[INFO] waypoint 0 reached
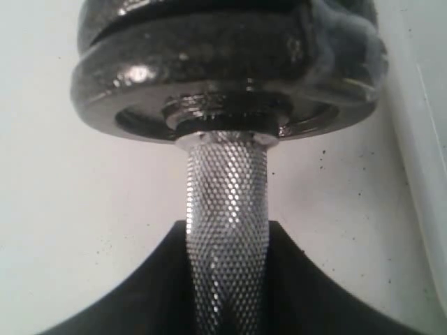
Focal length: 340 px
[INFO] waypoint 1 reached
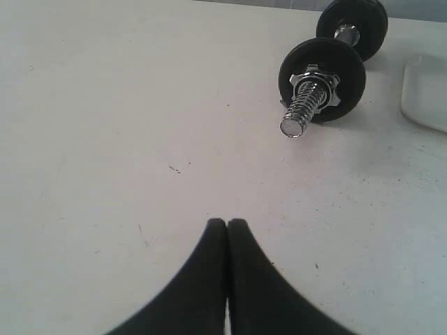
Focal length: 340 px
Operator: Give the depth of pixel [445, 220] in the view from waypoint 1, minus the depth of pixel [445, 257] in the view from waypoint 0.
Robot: 6.1 inches
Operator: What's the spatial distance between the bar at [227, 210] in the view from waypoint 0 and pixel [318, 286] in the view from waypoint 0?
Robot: 1.0 inches
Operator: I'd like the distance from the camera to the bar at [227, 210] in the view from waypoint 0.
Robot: 3.3 inches
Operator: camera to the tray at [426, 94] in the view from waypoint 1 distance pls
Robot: 17.8 inches
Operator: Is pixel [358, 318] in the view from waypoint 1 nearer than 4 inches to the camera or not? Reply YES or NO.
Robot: NO
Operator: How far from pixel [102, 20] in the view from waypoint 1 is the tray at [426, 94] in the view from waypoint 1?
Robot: 19.0 inches
